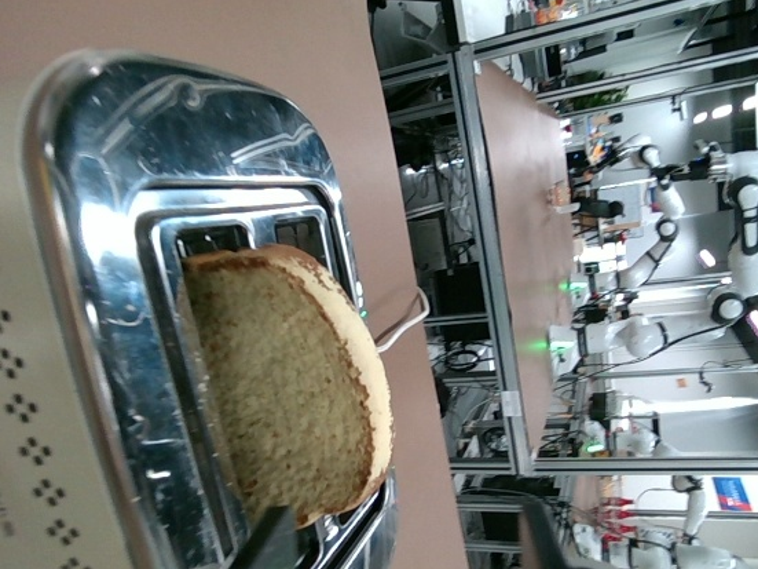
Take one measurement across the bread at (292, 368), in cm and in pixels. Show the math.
Physical size ~ 9.7 cm
Edge pixels: (268, 246), (323, 516)
Apparent size = sqrt((323 - 268)**2 + (516 - 246)**2) = 276 px
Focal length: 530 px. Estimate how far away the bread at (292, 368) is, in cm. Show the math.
Depth = focal length * physical size / apparent size = 530 * 9.7 / 276 = 18.6 cm
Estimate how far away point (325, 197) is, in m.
0.248
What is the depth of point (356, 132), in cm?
67.6
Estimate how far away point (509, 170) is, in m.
1.671
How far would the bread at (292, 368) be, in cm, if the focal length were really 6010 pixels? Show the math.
Depth = focal length * physical size / apparent size = 6010 * 9.7 / 276 = 211.2 cm
